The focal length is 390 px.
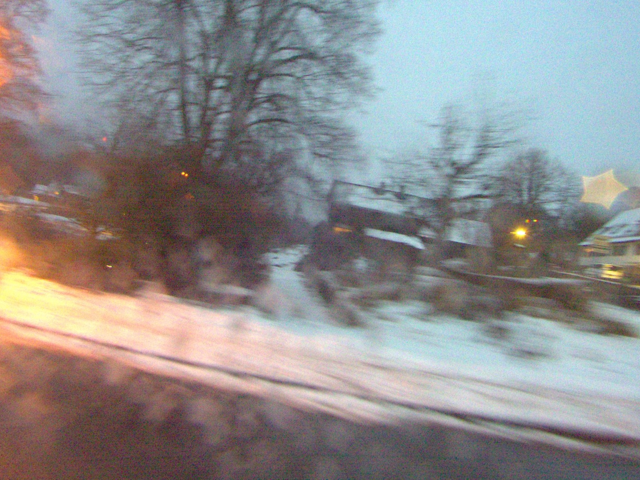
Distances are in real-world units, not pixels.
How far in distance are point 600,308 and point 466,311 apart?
3.02m

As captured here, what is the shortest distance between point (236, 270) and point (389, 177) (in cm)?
998

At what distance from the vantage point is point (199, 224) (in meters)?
8.15

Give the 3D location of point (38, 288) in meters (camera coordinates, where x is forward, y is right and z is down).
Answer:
(6.96, -5.20, 0.86)

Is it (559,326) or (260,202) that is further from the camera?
(260,202)

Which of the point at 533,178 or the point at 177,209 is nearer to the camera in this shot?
the point at 177,209

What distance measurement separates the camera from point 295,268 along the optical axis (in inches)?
1640

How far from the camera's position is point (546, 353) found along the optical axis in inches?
238

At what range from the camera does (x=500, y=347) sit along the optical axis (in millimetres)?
6295

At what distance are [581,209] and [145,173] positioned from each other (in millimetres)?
76504

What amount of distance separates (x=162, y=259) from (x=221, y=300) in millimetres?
1785

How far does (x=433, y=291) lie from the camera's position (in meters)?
9.41

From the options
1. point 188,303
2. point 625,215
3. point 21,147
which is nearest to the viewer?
point 188,303

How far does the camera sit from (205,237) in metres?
8.53

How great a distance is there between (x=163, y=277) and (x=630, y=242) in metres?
58.0

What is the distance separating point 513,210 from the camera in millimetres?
8736

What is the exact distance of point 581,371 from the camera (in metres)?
5.78

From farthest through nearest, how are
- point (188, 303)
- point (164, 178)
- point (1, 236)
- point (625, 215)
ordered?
point (625, 215) → point (1, 236) → point (164, 178) → point (188, 303)

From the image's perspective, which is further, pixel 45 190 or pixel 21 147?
pixel 45 190

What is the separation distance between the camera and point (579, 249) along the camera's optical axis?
62942mm

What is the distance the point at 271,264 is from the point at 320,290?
10.5m

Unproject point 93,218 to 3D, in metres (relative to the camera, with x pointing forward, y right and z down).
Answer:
(7.87, -4.68, -0.43)

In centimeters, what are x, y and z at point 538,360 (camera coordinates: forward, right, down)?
(599, 320, 171)
